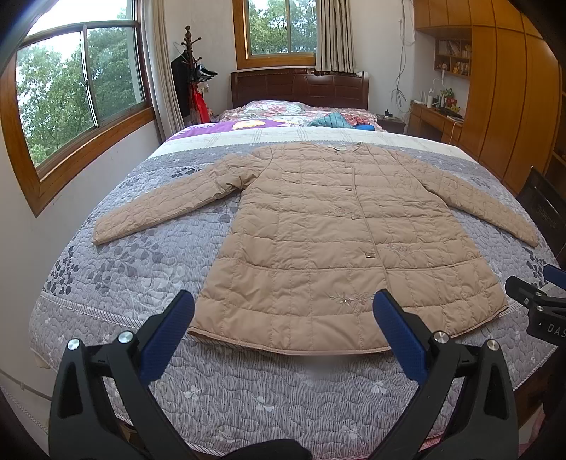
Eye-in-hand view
the dark headboard at 300,88 camera range ... 92.7 inches
depth reading for the spot at 331,411 ... 6.6 inches
depth gap the coat stand at 192,70 vs the grey floral quilt at 116,269 ... 51.5 inches
distance between the spot at 226,88 and the coat stand at 192,70 ... 32.1 inches
camera-to-spot at 226,88 distance ... 93.1 inches
distance camera to the long tan quilted coat at 328,226 ... 14.1 inches
depth at the spot at 326,101 ... 96.9 inches
depth of the spot at 400,270 ... 11.1 inches
